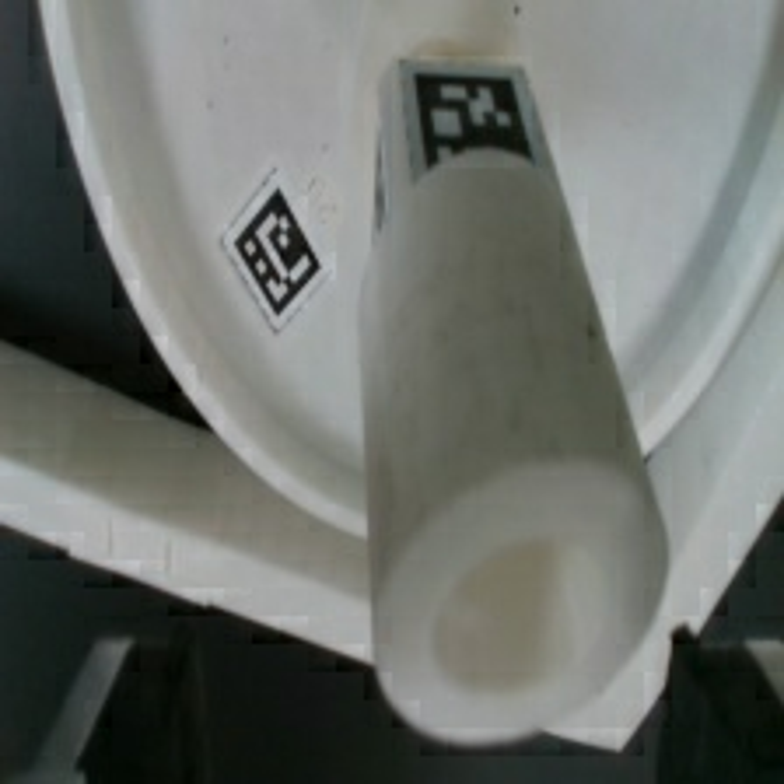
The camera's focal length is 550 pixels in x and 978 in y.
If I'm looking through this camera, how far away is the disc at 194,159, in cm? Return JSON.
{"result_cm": 15.9}
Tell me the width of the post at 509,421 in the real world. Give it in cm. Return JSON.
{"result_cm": 3.6}
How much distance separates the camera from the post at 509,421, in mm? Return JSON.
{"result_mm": 67}
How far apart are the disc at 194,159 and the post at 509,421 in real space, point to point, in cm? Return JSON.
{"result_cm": 12.3}
